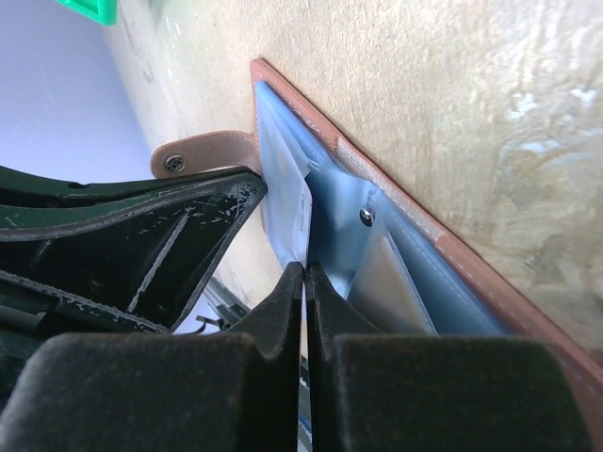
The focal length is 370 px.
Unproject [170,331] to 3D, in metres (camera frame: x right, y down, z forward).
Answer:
(-0.062, 0.046, 0.167)

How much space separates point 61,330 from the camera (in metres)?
0.144

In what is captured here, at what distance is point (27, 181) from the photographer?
15.6cm

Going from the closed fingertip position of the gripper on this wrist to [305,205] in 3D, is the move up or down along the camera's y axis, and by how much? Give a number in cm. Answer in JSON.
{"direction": "up", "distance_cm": 2.4}

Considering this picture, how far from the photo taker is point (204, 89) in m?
0.221

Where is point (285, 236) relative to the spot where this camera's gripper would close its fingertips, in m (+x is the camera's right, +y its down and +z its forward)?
(-0.008, -0.013, 0.008)

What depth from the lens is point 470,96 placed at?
0.070m

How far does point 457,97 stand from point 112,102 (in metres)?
0.718

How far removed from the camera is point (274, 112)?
0.133 metres

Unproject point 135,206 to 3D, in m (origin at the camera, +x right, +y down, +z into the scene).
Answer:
(-0.069, -0.010, 0.146)

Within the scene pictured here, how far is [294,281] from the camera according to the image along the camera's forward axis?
0.394 feet

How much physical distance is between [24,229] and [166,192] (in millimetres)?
50

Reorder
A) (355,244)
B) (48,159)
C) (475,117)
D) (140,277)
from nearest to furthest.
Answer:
(475,117) → (355,244) → (140,277) → (48,159)

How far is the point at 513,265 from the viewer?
77 millimetres

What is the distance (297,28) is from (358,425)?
113 mm

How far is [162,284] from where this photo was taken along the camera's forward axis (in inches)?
6.45

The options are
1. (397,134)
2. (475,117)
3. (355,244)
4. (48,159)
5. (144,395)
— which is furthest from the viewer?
(48,159)

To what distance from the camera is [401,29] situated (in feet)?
0.257

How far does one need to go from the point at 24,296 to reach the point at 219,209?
78 mm

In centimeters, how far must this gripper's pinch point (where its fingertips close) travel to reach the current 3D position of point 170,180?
7.2

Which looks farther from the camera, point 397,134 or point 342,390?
point 397,134

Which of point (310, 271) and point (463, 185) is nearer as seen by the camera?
point (463, 185)

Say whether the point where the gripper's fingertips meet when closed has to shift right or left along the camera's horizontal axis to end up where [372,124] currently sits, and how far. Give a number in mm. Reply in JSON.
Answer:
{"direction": "right", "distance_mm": 19}

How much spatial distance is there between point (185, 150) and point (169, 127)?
233mm

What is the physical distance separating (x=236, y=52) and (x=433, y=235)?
0.398ft

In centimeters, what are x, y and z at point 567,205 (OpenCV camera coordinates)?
(4.4, -0.4, 6.2)

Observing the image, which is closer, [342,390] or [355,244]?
[342,390]
